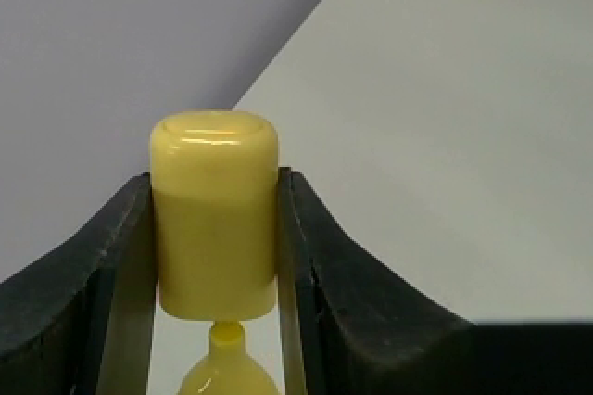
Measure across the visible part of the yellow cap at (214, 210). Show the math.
Physical span ~ 4.1 cm
Endpoints: (214, 112), (214, 319)
Span in pixels = 319 - 112 = 207 px
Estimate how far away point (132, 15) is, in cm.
59.9
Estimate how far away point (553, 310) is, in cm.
39.6
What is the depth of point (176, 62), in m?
0.636
